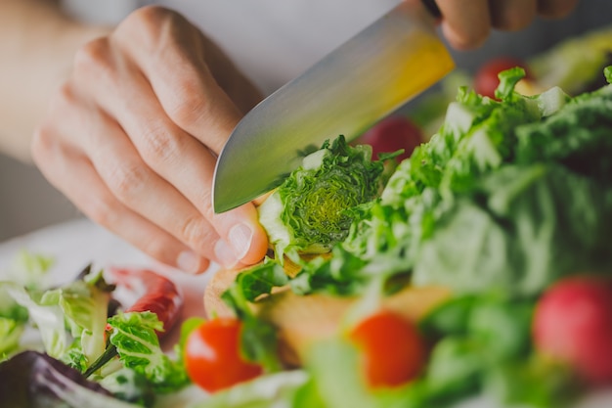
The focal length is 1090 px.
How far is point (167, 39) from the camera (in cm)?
57.9
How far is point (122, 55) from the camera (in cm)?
60.0
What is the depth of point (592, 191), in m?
0.386
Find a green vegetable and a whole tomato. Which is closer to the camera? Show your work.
Green vegetable: pixel (321, 199), depth ≈ 49.9 cm
Whole tomato: pixel (217, 355), depth ≈ 41.2 cm
Compare the depths: 41.2 < 49.9
Closer: whole tomato
